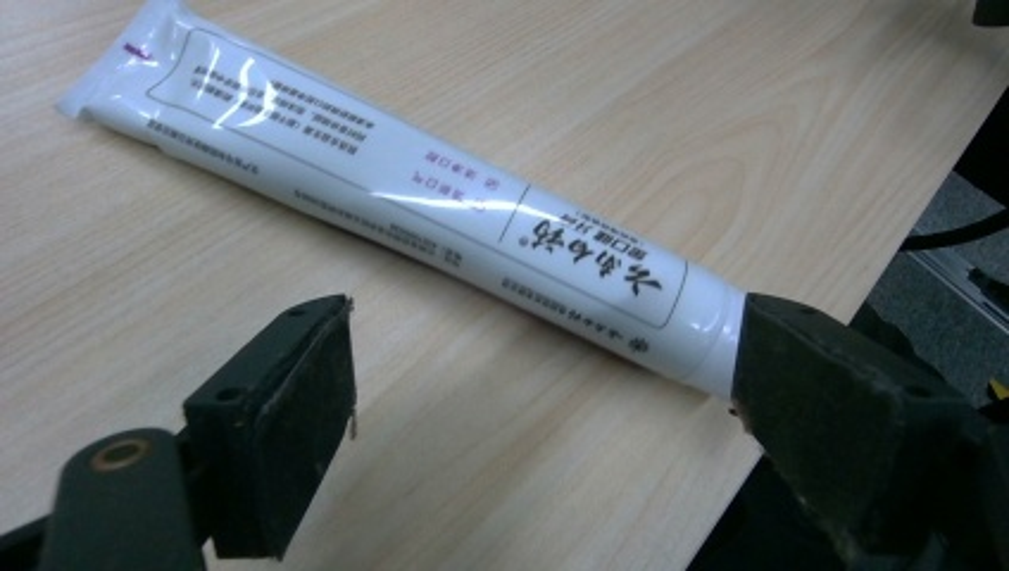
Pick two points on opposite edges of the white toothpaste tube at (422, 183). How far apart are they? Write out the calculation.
Physical size ≈ 3.1 cm
Edges: (394, 249), (442, 140)
Size in the image = √((442 − 394)² + (249 − 140)²) = 119 px
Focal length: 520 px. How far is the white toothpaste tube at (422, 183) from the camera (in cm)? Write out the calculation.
Depth = focal length × physical size / size in the image = 520 × 3.1 / 119 = 13.5 cm
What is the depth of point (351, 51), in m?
0.171
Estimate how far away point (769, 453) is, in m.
0.084
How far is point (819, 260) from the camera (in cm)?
17.8
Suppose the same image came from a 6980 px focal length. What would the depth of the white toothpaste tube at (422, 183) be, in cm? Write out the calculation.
Depth = focal length × physical size / size in the image = 6980 × 3.1 / 119 = 181.8 cm
